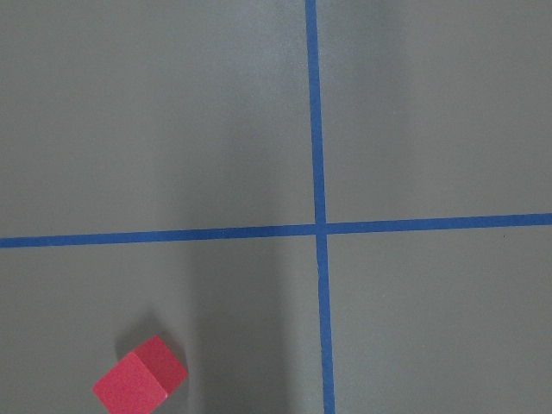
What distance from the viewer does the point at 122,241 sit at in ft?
1.28

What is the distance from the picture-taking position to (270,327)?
0.37 meters

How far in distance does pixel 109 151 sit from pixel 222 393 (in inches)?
10.19

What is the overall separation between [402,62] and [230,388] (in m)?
0.34

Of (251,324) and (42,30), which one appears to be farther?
(42,30)

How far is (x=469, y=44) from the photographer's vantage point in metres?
0.36

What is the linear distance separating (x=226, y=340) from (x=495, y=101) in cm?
33.0

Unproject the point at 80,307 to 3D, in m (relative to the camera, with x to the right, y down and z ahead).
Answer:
(-0.193, 0.101, 0.393)

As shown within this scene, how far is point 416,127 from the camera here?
36.3cm

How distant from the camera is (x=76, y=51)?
39.9 centimetres

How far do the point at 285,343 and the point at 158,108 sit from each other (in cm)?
25.6

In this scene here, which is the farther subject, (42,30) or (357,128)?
(42,30)

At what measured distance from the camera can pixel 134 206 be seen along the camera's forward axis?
38.9 centimetres

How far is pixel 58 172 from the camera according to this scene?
0.40 m

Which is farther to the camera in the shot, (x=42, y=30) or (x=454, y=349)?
(x=42, y=30)

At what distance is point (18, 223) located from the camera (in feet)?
1.32

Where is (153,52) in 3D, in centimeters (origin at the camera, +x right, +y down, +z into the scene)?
(-12.0, -15.1, 39.1)

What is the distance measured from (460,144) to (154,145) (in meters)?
0.29

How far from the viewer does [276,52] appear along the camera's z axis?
378 mm

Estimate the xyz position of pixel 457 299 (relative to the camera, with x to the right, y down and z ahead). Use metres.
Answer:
(0.163, 0.084, 0.356)

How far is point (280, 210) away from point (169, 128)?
0.441 feet
